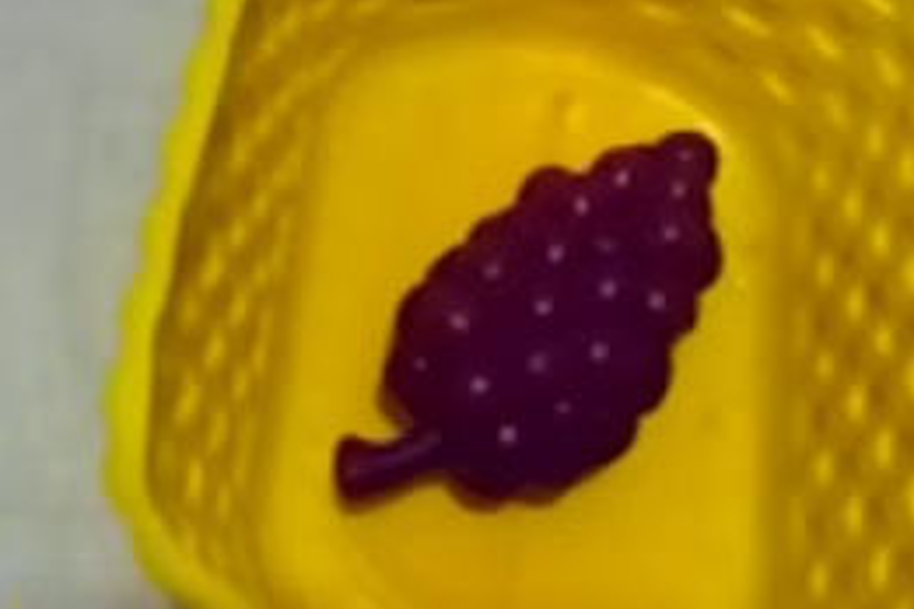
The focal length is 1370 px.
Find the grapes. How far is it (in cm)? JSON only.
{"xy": [555, 316], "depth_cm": 31.3}
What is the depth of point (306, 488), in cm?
33.1
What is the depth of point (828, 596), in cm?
32.2
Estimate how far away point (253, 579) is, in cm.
31.0
